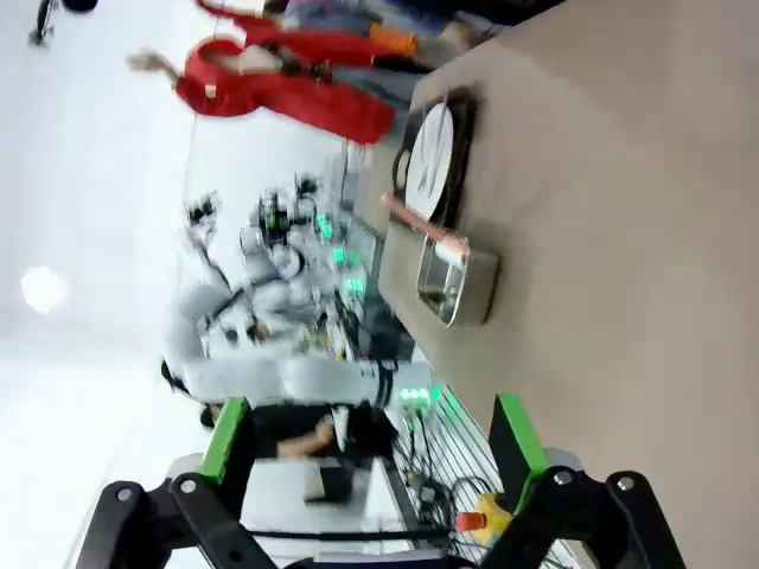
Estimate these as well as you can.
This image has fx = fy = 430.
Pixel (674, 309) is 0.0 cm above the work surface.
